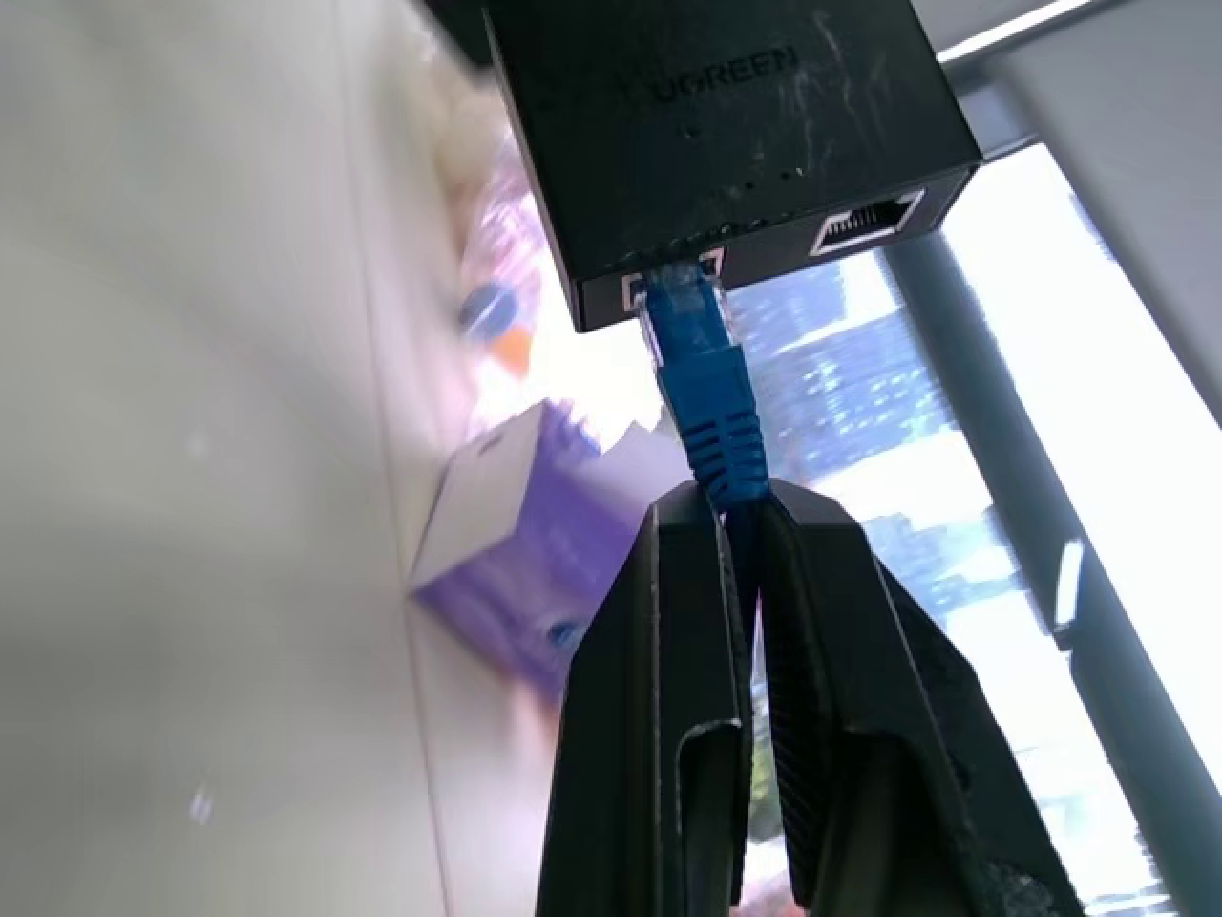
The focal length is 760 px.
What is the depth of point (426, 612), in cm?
27.9
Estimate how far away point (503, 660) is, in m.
0.314
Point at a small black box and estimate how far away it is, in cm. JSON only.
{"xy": [770, 138], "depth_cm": 9.4}
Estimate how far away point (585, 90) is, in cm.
9.6
